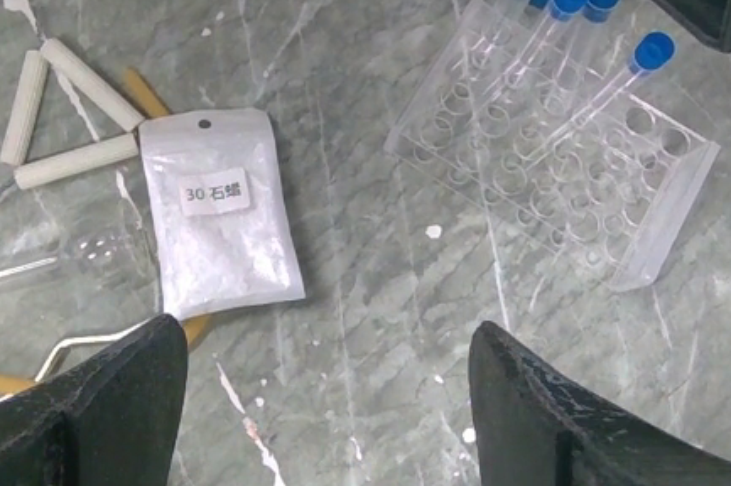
Question: If the picture were gradually cropped from its left side, which of the white triangle at (x=64, y=125) or the white packet at (x=222, y=211) would survive longer?
Answer: the white packet

Question: If this photo were mirrored horizontally, would the white packet at (x=222, y=211) appear to the right or left of the white triangle at (x=64, y=125)?
Answer: left

